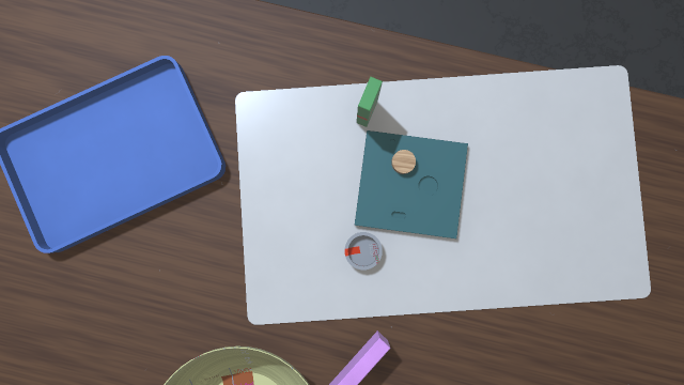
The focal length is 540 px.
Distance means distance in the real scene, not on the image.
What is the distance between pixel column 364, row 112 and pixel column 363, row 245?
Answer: 18.2 centimetres.
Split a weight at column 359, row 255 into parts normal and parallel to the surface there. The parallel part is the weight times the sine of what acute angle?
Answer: 0°.
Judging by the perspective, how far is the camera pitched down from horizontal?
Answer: 86°.
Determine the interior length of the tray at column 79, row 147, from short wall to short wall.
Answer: 26.0 centimetres.
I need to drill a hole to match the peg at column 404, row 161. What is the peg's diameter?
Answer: 3.1 centimetres.
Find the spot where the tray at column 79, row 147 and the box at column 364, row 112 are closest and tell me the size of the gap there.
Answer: 18.9 centimetres.
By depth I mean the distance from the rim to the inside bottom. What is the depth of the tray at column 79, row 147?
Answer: 2.1 centimetres.
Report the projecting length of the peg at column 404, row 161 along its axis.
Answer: 1.3 centimetres.
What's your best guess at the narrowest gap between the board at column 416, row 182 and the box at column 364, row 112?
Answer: 0.6 centimetres.
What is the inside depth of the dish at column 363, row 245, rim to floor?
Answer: 1.2 centimetres.
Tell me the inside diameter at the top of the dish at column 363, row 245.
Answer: 4.1 centimetres.
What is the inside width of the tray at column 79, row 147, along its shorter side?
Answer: 17.2 centimetres.
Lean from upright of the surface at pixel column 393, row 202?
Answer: 90°.
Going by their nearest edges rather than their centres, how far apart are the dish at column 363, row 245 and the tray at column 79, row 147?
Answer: 19.2 centimetres.
